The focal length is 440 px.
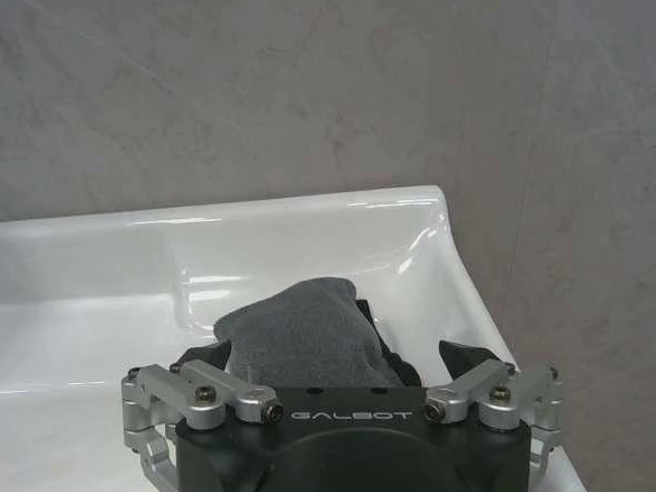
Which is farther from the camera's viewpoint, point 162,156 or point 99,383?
point 162,156

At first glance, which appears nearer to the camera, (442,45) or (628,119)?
(442,45)

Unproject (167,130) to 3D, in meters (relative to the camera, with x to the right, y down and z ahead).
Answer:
(-0.122, -0.088, 0.330)

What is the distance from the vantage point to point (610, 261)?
1.388ft

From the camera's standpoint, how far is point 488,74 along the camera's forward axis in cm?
32.6

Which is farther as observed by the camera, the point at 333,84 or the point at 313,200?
the point at 313,200

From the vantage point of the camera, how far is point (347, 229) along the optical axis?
1.140 feet

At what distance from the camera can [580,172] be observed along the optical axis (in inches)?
14.66

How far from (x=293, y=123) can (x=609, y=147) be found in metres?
0.258

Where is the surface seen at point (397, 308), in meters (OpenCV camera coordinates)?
(0.051, 0.047, 0.330)

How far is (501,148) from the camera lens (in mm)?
357

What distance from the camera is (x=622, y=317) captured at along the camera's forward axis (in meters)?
0.464

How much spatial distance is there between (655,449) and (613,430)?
0.259ft

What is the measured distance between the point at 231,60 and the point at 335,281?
6.82 inches

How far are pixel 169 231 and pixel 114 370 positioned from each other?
0.364 feet

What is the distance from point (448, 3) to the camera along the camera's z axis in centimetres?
30.0

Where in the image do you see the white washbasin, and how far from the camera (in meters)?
[63, 301], 0.366 meters

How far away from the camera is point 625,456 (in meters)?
0.592

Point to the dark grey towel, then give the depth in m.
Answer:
[298,333], 0.258 m
